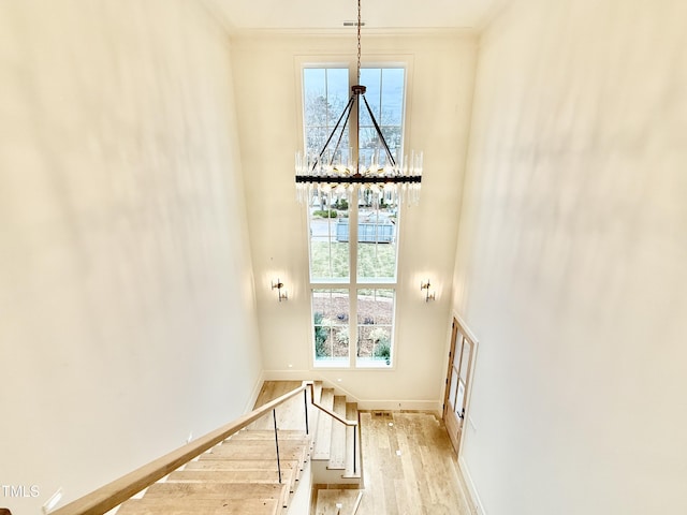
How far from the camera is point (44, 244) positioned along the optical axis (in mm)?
1703

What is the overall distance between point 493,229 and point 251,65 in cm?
404

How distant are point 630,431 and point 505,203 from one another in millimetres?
2434

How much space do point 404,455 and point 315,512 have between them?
1.63m

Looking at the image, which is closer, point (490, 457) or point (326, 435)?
point (490, 457)

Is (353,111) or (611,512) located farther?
(353,111)

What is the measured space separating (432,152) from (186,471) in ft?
16.1

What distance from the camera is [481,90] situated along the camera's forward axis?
4.34 m

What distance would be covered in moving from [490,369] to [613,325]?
6.76 ft

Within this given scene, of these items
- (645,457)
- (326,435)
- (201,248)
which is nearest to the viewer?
(645,457)

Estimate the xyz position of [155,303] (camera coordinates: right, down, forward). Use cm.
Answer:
(-158, 38, 265)

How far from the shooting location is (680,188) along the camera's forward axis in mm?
1688

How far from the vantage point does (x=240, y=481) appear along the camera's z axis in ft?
8.38

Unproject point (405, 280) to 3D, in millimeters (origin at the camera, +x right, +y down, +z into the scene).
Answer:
(1076, 402, 5500)

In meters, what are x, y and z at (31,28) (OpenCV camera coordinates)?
(-1.63, -1.20, 1.65)

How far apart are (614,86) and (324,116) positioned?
363 cm

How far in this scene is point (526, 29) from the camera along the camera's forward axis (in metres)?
3.25

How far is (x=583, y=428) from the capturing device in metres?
2.33

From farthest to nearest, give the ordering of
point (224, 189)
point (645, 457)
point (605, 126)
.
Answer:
point (224, 189), point (605, 126), point (645, 457)

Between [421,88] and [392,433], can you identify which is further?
[392,433]

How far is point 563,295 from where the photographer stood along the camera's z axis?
260 cm

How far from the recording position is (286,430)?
443cm

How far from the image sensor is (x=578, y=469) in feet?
7.78
